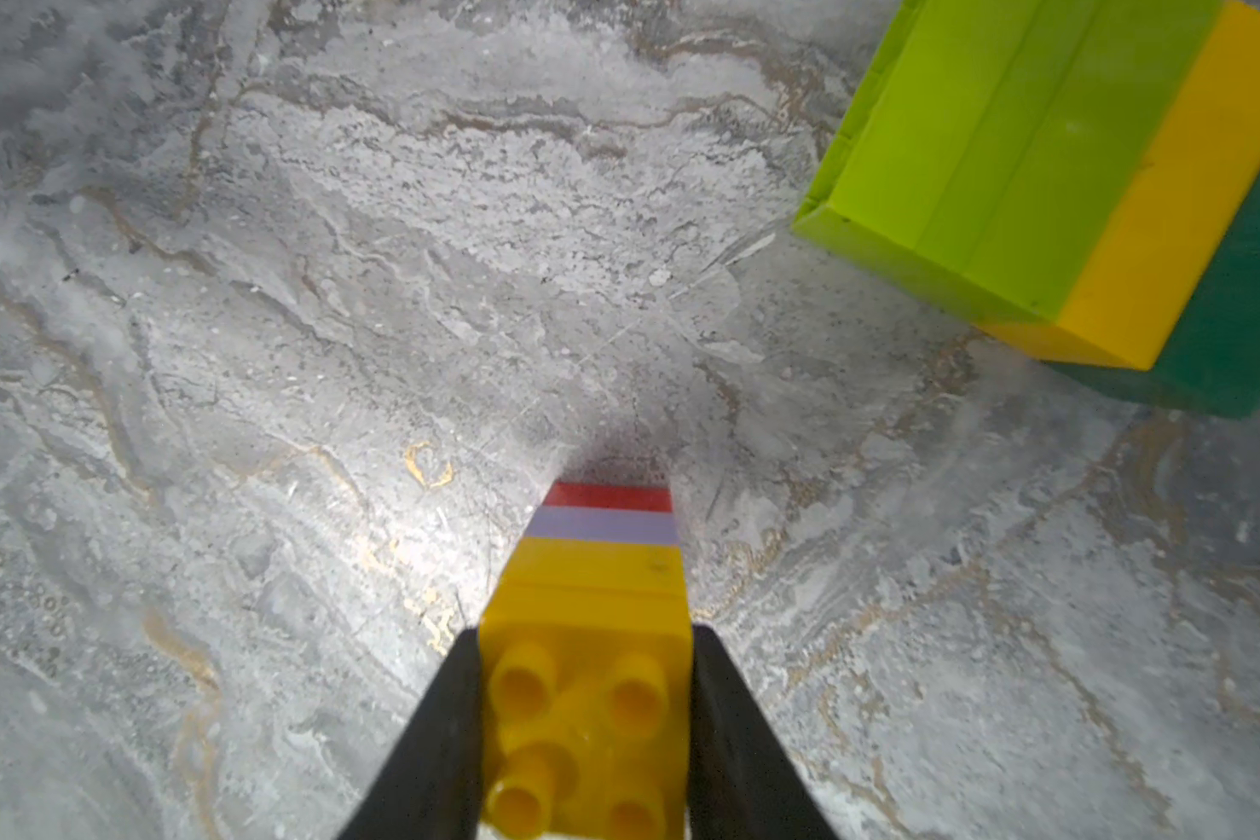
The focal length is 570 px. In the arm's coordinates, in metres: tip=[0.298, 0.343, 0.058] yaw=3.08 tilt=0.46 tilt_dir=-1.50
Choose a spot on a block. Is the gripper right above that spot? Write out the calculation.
Block: pixel (585, 622)
Going straight down, the gripper lands at: (596, 663)
Error right in the picture: about -0.001 m
Error up in the picture: about 0.012 m
Picture right, in the arm's axes = (cos(yaw), sin(yaw)) = (cos(3.08), sin(3.08)) = (-0.998, 0.062)
Picture up, in the arm's axes = (-sin(yaw), cos(yaw)) = (-0.062, -0.998)
Move = error right * picture right + error up * picture up = -0.001 * (-0.998, 0.062) + 0.012 * (-0.062, -0.998) = (0.000, -0.012) m
Target = tip + move = (0.298, 0.343) + (0.000, -0.012) = (0.298, 0.331) m
Length of the move = sqrt(0.000^2 + (-0.012)^2) = 0.012 m
Lined up (within 0.02 m)? 0.012 < 0.02, so yes
